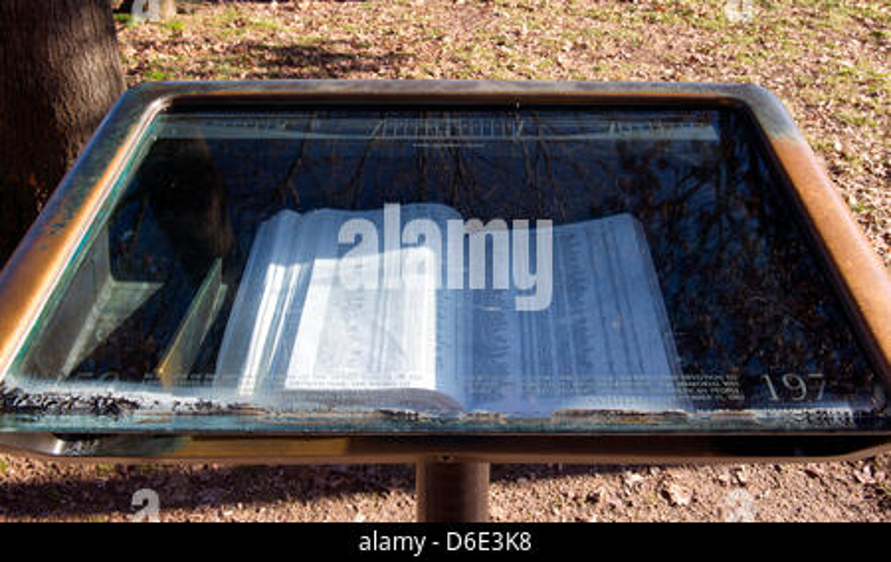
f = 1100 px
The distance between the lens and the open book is 108.0 cm.
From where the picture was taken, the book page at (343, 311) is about 109.7 cm away.
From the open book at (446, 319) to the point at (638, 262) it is 22.1 cm.
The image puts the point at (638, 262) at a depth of 115.4 cm.
